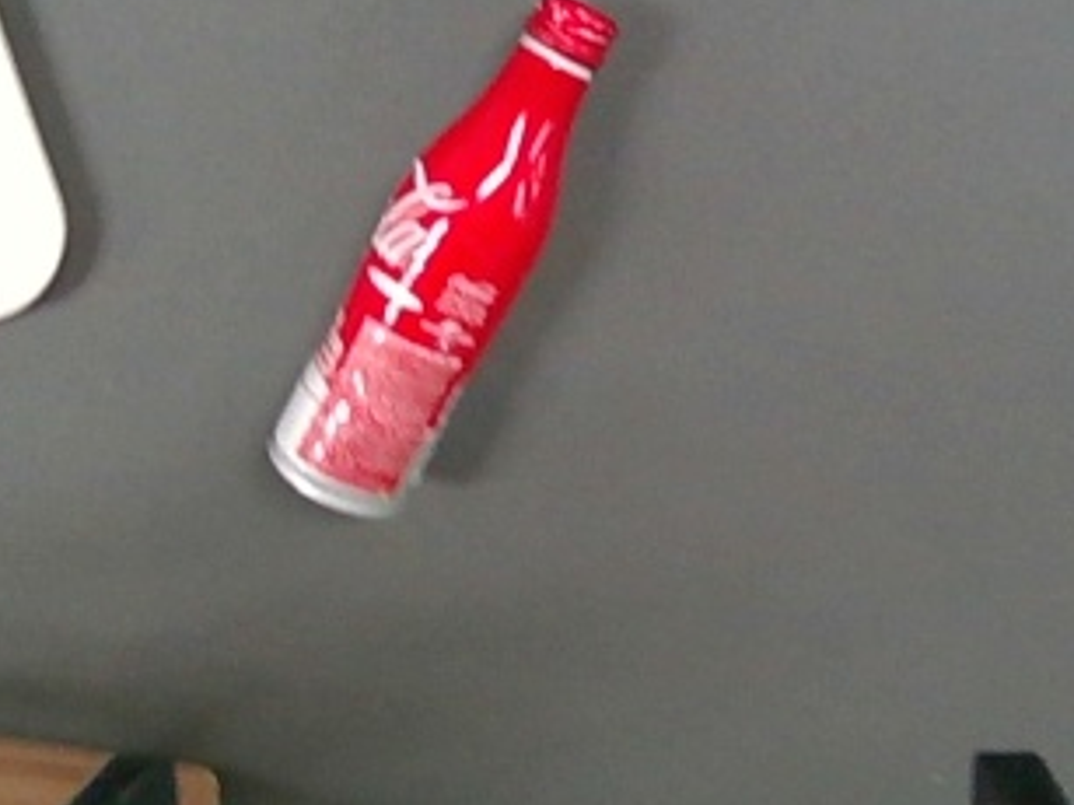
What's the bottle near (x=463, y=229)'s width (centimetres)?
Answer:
Approximately 5.0 centimetres.
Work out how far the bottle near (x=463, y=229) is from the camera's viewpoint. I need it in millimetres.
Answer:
Approximately 435 millimetres.
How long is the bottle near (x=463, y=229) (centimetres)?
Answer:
Approximately 18.9 centimetres.
